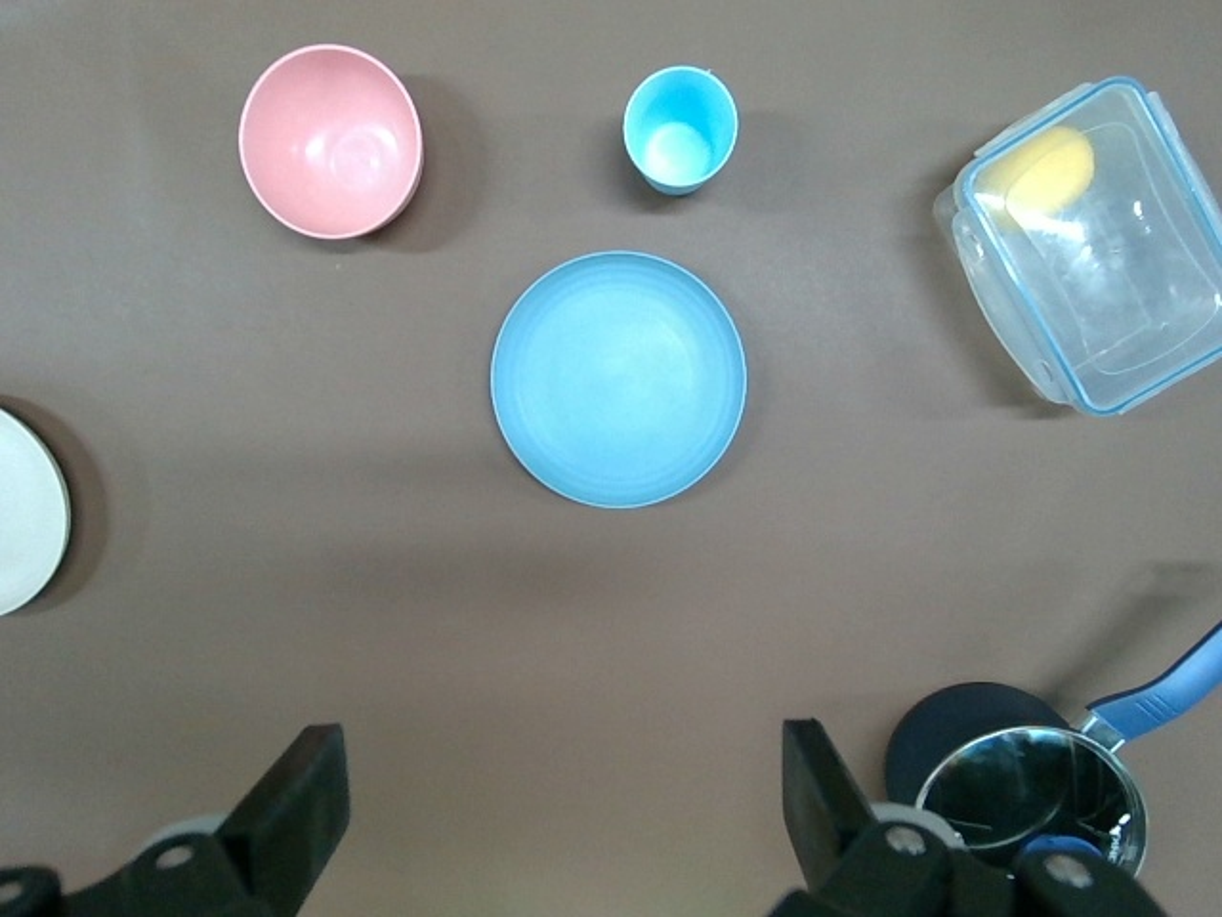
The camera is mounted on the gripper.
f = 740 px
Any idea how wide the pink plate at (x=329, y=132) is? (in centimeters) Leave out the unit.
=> 13.3
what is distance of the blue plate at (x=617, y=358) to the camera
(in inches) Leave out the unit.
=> 23.5
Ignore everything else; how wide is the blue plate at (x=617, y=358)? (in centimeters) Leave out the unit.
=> 20.3
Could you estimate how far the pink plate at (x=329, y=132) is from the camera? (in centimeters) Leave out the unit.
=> 57.3
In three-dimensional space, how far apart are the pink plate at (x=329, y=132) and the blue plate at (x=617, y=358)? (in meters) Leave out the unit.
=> 0.286
